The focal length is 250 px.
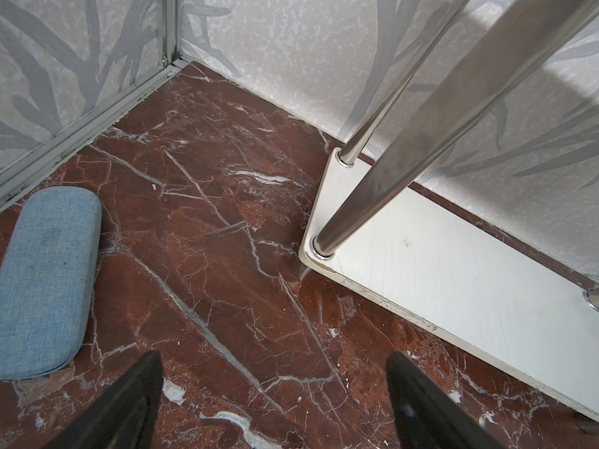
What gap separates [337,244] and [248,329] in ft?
0.422

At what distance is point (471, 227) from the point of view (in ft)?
1.402

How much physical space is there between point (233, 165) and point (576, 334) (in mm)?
538

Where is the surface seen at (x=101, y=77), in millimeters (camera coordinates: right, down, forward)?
(-318, -221, 375)

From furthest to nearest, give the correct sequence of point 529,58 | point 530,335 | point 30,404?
point 530,335 → point 30,404 → point 529,58

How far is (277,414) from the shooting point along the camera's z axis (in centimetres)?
24.3

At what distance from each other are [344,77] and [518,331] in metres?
0.451

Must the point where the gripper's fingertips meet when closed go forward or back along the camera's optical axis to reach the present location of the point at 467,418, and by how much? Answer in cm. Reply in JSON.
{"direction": "back", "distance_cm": 2.6}

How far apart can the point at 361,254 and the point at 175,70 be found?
1.461 ft

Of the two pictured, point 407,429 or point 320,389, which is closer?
point 407,429

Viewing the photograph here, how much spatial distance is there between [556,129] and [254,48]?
0.555 metres

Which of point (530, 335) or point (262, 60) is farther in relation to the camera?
point (262, 60)

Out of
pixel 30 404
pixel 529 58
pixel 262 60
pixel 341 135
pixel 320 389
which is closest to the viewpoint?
pixel 529 58

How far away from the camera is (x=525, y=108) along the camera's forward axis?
0.467 m

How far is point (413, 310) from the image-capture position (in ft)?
0.959

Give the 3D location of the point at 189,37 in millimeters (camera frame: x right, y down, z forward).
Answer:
(-220, -349, 483)

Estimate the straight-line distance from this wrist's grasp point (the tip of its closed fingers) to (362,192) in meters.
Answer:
0.154

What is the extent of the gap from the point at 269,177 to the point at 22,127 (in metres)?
0.326

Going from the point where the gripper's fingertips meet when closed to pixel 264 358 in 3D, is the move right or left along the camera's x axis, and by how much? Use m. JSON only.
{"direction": "left", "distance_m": 0.029}

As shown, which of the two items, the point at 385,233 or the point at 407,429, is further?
the point at 385,233

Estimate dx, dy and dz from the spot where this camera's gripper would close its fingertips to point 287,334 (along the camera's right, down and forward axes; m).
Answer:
(-0.005, 0.066, 0.192)

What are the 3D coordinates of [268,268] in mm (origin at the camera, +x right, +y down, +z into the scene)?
(-41, 52, 317)

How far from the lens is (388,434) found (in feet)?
0.914

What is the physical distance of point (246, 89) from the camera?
1.606ft

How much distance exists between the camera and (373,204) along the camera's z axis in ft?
0.682

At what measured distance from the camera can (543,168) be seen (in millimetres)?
531

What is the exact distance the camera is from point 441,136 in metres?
0.157
